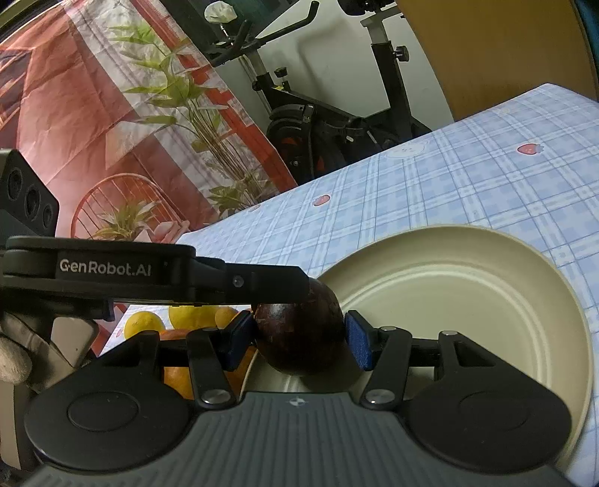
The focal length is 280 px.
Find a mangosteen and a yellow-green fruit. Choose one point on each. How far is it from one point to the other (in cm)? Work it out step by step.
Mangosteen: pixel (300, 339), depth ≈ 12.5 cm
Yellow-green fruit: pixel (142, 320), depth ≈ 30.9 cm
Gap across the image ≈ 20.3 cm
Depth gap = 30.9 − 12.5 = 18.4 cm
Straight-line distance = √(gap across the image² + depth gap²) = √(20.3² + 18.4²) = 27.4 cm
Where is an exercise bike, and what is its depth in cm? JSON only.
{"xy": [317, 137], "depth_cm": 113.6}
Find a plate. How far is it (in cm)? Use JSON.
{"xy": [475, 281], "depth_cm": 14.9}
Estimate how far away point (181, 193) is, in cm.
100.4
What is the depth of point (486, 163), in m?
0.231
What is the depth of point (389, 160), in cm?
35.7
